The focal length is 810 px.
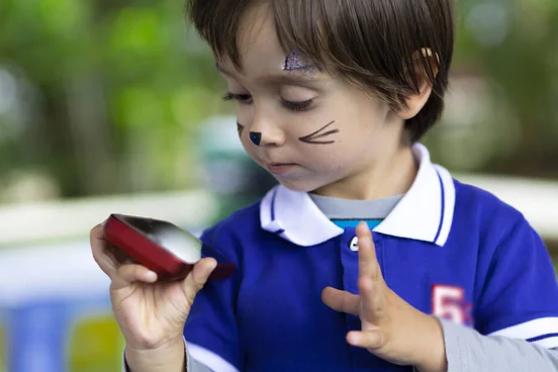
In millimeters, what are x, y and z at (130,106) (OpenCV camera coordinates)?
(-1258, -674, 6920)

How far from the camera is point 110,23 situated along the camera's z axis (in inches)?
265

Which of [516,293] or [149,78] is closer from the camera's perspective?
[516,293]

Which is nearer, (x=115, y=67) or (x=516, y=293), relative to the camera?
(x=516, y=293)

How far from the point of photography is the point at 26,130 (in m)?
7.28

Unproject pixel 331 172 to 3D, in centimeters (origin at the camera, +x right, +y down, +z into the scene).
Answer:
(6, -2, 98)

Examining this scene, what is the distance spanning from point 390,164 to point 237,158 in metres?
2.49

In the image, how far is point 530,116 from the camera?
848 centimetres

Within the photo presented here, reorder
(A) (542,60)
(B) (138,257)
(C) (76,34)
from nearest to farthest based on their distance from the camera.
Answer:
1. (B) (138,257)
2. (C) (76,34)
3. (A) (542,60)

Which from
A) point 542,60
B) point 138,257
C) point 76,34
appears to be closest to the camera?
point 138,257

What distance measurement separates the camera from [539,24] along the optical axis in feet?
26.9

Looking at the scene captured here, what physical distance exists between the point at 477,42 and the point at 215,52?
26.3ft

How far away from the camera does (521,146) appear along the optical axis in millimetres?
8727

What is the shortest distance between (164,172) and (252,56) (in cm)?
684

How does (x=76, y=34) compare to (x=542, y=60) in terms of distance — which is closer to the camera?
(x=76, y=34)

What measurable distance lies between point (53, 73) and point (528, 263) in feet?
19.8

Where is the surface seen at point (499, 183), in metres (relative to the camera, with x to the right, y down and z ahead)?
(1.27, -0.01, 4.66)

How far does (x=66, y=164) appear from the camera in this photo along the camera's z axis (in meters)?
7.48

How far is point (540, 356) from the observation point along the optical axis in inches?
36.4

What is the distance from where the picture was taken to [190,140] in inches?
294

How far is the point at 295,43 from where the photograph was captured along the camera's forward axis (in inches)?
35.4

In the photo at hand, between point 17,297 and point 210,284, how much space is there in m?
1.35

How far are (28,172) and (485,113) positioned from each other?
504 centimetres
